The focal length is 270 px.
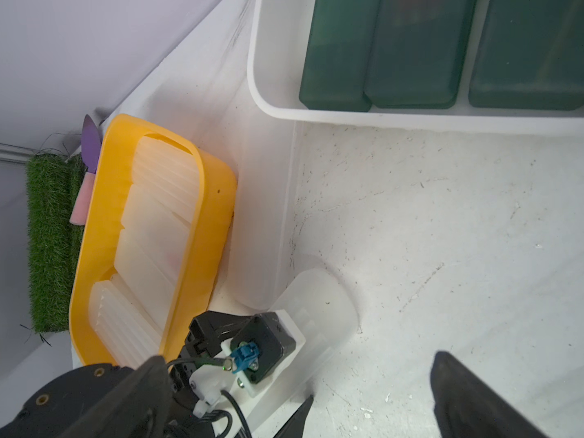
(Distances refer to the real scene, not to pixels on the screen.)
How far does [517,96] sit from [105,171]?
0.515 meters

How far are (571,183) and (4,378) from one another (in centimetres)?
91.7

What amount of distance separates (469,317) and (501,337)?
0.023 meters

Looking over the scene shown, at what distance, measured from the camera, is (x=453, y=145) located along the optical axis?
22.2cm

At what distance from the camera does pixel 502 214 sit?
8.00 inches

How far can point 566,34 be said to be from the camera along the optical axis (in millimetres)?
163

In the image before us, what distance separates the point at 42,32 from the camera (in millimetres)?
413

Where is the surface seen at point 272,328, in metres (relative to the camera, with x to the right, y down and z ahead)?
(-0.015, 0.077, 0.209)

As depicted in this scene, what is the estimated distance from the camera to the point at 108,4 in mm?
392

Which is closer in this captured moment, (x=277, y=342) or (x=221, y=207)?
(x=277, y=342)

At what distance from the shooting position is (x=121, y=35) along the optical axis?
1.444 feet

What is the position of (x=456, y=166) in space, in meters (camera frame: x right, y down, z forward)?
(0.134, -0.040, 0.220)

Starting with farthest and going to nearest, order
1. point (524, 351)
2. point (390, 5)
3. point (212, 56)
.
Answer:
point (212, 56), point (390, 5), point (524, 351)

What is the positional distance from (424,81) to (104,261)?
1.746 feet

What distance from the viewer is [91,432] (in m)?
0.066

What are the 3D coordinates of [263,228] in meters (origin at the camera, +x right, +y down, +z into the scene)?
(-0.035, 0.011, 0.333)

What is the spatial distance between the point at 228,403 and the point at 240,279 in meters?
0.145

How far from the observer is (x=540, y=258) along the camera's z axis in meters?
0.191

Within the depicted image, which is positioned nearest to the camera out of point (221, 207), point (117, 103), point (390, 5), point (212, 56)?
point (390, 5)

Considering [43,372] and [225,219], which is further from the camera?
[43,372]

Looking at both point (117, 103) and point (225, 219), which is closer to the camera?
point (225, 219)

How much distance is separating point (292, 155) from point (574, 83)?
8.95 inches

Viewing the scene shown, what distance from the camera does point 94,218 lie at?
1.483ft
